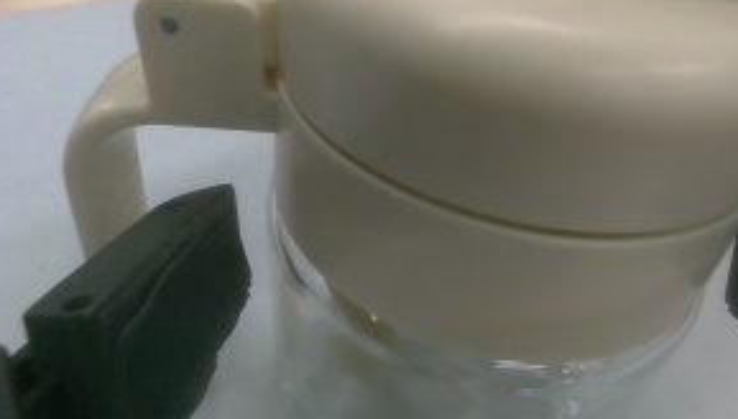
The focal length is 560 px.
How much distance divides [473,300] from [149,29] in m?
0.056

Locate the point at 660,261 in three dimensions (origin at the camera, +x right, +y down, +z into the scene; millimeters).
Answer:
(36, 7, 66)

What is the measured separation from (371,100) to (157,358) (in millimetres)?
42

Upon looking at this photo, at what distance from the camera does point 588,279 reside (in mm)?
66

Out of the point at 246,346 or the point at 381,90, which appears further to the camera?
the point at 246,346

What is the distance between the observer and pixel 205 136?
22.4 cm

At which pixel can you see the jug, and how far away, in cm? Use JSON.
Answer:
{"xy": [527, 98], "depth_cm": 5.5}

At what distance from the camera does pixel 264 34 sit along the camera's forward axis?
7.5 centimetres

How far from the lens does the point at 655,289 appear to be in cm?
6.9

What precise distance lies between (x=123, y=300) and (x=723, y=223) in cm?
7.1

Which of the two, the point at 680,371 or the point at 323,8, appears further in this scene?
the point at 680,371

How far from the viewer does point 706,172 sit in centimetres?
5.8

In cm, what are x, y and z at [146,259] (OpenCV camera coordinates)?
(-2.7, 0.6, 7.3)

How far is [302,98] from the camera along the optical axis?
0.072 meters

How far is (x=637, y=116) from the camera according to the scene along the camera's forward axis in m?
0.054

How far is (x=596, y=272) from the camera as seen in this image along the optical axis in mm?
65

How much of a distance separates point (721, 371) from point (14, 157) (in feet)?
0.802

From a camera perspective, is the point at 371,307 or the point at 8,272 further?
the point at 8,272
